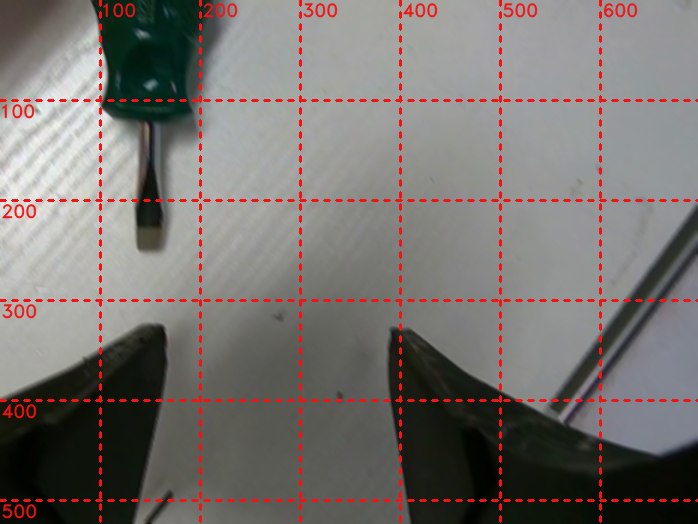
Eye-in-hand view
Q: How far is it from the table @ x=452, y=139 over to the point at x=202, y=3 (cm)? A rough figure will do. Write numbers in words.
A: Nine centimetres
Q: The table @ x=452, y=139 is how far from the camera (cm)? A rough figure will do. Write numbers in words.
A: Twenty centimetres
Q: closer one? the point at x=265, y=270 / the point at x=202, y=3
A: The point at x=202, y=3
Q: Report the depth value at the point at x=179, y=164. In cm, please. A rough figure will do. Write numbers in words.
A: Seventeen centimetres
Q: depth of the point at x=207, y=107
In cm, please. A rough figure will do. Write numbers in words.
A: Seventeen centimetres
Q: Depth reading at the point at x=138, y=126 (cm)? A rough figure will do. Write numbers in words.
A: Seventeen centimetres
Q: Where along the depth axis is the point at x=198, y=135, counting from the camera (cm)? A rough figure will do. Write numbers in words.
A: Seventeen centimetres
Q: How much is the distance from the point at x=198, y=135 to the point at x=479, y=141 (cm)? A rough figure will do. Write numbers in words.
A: Nine centimetres
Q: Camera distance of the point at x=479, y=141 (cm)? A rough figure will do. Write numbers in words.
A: Twenty centimetres
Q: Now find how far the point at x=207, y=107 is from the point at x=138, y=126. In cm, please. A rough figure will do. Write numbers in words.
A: Two centimetres
